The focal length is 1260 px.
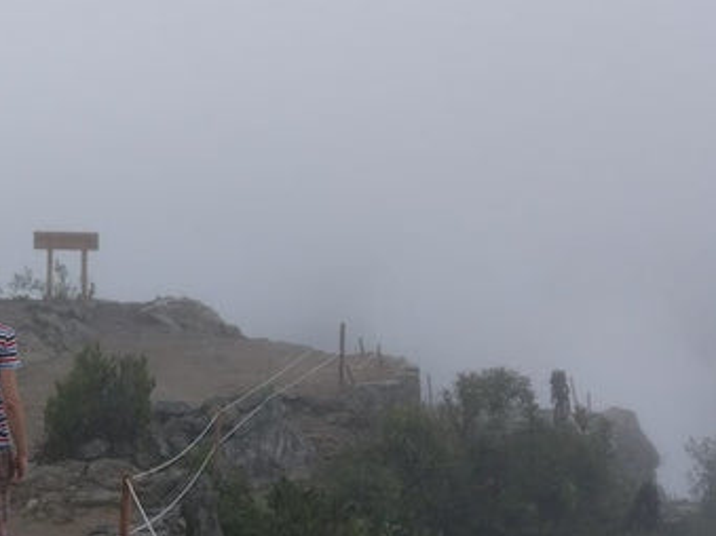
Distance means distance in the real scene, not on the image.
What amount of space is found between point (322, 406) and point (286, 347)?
18.2 ft

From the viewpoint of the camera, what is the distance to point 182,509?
33.8ft

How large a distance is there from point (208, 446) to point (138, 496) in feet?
10.6

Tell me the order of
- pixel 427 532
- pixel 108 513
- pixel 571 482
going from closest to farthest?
pixel 108 513, pixel 427 532, pixel 571 482

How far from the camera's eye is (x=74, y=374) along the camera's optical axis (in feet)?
41.9

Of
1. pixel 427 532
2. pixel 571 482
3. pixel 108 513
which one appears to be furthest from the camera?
pixel 571 482

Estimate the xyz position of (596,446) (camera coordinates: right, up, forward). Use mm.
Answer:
(4051, -3107, 22590)

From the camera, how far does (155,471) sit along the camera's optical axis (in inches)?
418

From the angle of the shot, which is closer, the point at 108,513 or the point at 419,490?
the point at 108,513

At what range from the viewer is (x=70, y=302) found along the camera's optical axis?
23.7 meters

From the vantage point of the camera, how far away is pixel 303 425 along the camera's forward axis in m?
20.0

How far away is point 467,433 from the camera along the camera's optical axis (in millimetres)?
20740

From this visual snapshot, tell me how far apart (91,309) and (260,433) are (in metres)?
7.70

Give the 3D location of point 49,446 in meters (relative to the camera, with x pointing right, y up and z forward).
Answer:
(-3.06, -1.79, 12.22)

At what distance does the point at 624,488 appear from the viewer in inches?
957

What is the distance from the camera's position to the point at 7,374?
19.1ft

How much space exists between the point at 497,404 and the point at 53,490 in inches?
482

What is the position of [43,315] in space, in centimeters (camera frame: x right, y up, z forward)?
(-552, -85, 2162)

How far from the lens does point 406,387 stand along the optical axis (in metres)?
23.5

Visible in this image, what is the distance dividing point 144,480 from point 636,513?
14351mm

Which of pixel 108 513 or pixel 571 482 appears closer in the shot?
pixel 108 513

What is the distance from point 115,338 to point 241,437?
693 cm
